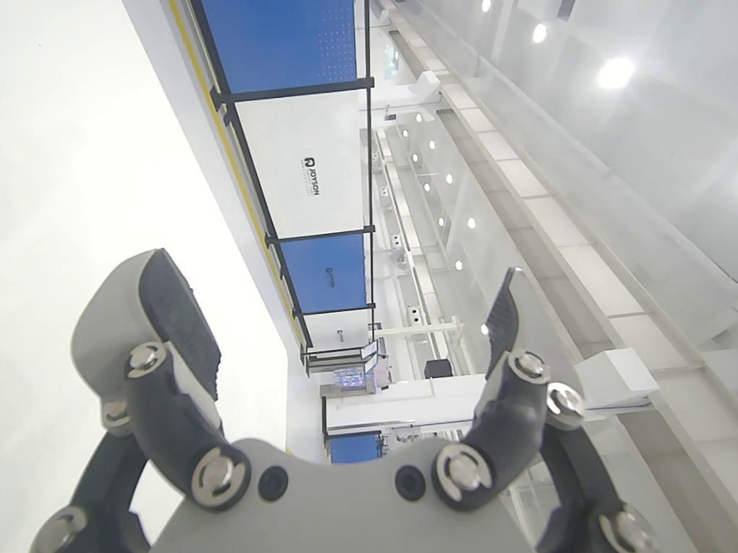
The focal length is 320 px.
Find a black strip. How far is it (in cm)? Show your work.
Location: (358, 84)
Edge pixels: (222, 100), (374, 82)
Size in pixels = √((374 − 222)² + (100 − 82)²) = 153 px
Actual size ≈ 104.9 cm
Distance = focal length × actual size / size in pixels = 320 × 104.9 / 153 = 219.4 cm
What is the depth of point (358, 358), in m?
3.84
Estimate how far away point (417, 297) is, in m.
7.13
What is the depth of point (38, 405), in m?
0.21
